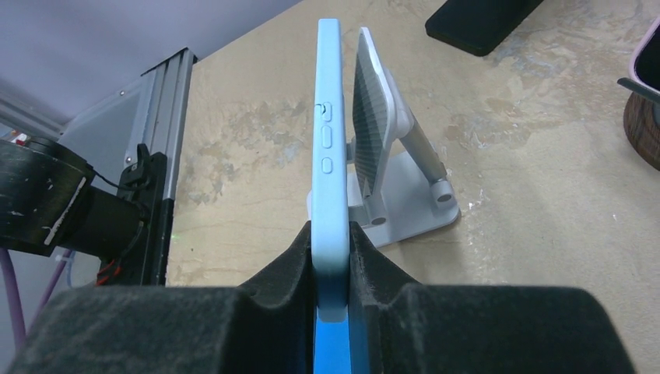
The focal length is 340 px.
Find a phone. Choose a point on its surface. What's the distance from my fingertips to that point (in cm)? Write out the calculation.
Where the fingertips would meet: at (332, 227), depth ≈ 15.0 cm
Phone: at (331, 245), depth ≈ 10.4 cm
Forward = object depth - fingertip depth = 10.4 - 15.0 = -4.6 cm
Right of the fingertips ≈ 0.0 cm
Down from the fingertips ≈ 0.1 cm
Distance = √(forward² + right² + down²) = √((-4.6)² + 0.0² + 0.1²) = 4.6 cm
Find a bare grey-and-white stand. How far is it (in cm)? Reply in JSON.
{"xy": [401, 198], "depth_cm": 24.1}
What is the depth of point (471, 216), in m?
0.224
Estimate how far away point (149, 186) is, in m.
0.384
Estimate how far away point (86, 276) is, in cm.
37.5
